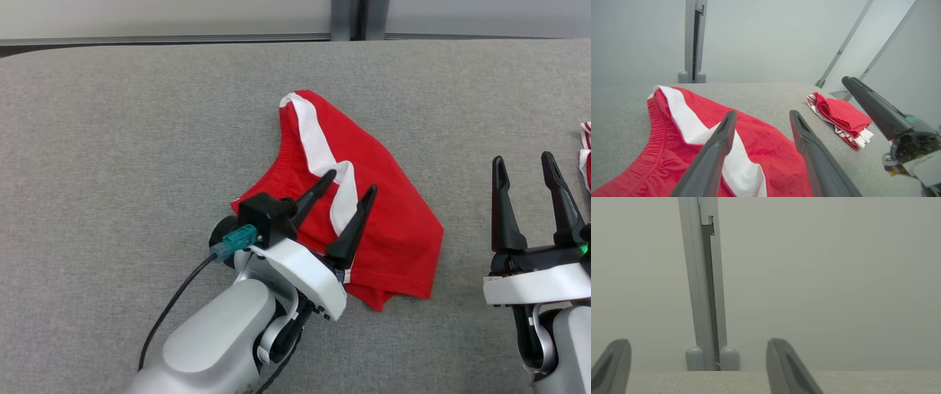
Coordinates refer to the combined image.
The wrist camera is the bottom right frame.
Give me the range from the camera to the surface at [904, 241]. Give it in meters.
roughly 0.637m
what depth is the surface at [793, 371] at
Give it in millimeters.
roughly 89mm
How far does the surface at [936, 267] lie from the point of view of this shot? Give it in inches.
roughly 25.7in
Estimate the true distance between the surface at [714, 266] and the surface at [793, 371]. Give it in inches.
roughly 22.4in
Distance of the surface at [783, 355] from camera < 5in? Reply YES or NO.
YES
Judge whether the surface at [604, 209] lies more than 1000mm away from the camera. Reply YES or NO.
NO
